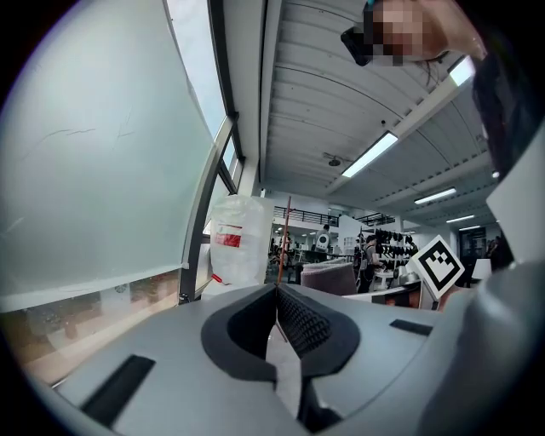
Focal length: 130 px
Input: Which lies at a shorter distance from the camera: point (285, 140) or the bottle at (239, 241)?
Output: The bottle at (239, 241).
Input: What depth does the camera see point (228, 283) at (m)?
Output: Roughly 0.60 m.
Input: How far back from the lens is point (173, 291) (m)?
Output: Roughly 0.93 m.
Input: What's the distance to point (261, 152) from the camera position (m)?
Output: Roughly 2.23 m.
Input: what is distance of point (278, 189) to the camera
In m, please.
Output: Roughly 3.47 m.
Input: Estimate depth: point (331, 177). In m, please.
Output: Roughly 2.91 m.
